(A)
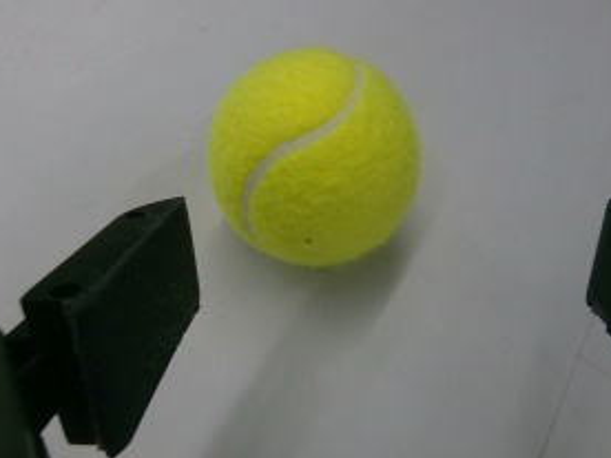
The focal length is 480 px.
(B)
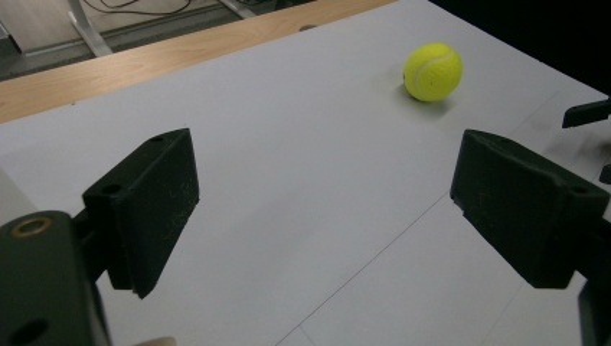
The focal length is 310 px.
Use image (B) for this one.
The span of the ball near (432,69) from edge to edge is 6.2 centimeters.
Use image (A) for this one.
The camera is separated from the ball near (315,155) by 12.4 centimeters.
